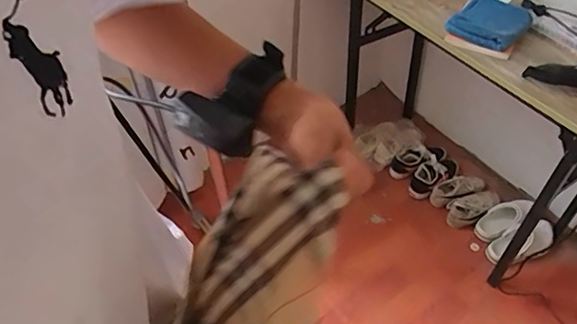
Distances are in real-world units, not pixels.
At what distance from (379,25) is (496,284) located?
92.8 centimetres

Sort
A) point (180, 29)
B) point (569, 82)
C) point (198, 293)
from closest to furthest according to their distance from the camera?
point (198, 293)
point (180, 29)
point (569, 82)

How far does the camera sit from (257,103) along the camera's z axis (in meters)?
0.396

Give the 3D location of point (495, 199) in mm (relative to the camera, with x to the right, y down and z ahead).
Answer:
(749, 134, 1683)

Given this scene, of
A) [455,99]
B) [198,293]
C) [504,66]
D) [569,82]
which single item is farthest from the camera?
[455,99]

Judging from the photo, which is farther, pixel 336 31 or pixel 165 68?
pixel 336 31

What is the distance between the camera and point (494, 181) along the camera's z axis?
69.07 inches

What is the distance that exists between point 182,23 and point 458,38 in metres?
0.938

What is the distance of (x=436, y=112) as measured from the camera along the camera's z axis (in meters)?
1.955

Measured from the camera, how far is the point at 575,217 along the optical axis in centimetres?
150.8

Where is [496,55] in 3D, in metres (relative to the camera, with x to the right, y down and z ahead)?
(0.512, -0.262, 1.139)

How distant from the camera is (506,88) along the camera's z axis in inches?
43.62

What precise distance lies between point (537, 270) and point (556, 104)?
2.215 ft

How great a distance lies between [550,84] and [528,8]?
308 millimetres

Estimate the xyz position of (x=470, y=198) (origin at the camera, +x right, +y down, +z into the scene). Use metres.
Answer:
(0.655, 0.130, 1.678)

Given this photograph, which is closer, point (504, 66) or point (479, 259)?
point (504, 66)

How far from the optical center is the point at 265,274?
0.307m

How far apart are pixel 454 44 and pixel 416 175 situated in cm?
67.5

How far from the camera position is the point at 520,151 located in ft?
4.979

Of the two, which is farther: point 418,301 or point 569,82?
point 418,301

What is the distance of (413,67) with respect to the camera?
1.967m

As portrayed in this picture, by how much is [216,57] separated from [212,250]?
17.5 cm

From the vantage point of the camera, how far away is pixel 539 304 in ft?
4.666
